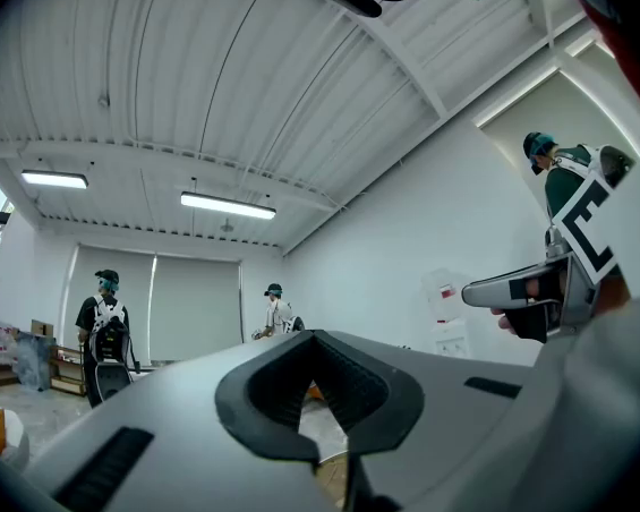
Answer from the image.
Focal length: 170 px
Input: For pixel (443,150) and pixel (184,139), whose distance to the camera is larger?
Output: I think pixel (443,150).
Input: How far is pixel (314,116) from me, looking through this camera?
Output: Roughly 4.5 feet.
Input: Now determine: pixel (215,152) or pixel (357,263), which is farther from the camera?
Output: It's pixel (357,263).
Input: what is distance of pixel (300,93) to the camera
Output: Roughly 3.7 feet.
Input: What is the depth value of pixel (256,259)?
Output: That's 12.0 feet.
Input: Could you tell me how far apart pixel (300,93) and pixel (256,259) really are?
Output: About 10.5 feet.
